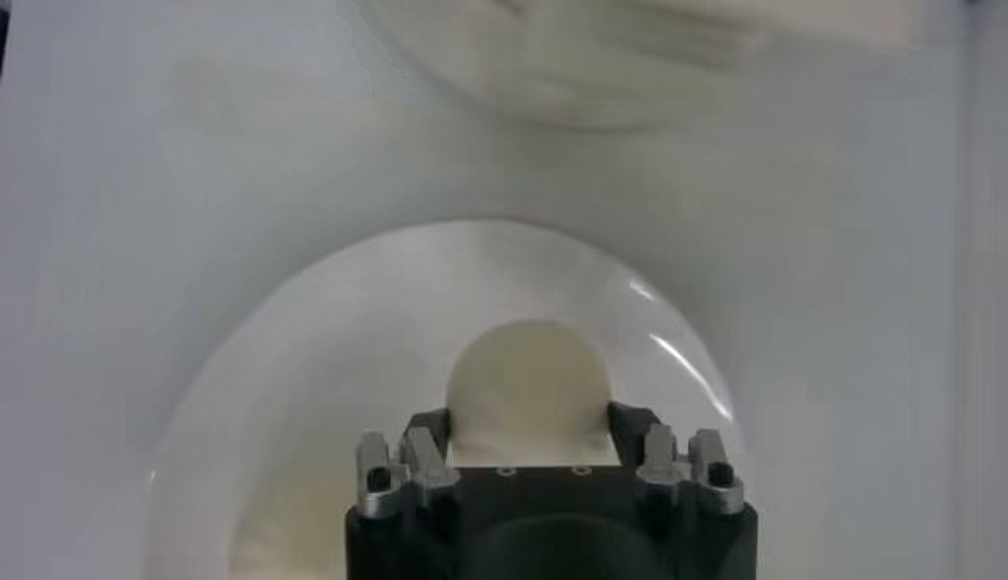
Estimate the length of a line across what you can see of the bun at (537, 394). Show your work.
True span: about 7.1 cm
Edge pixels: (446, 394), (610, 394)
Span in pixels = 610 - 446 = 164 px
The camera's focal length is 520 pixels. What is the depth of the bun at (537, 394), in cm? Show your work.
Distance = focal length * true span / span in pixels = 520 * 7.1 / 164 = 22.5 cm
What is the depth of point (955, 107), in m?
0.359
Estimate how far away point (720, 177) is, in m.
0.318
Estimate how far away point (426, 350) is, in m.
0.267
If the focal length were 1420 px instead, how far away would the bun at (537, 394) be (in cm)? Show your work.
Distance = focal length * true span / span in pixels = 1420 * 7.1 / 164 = 61.5 cm
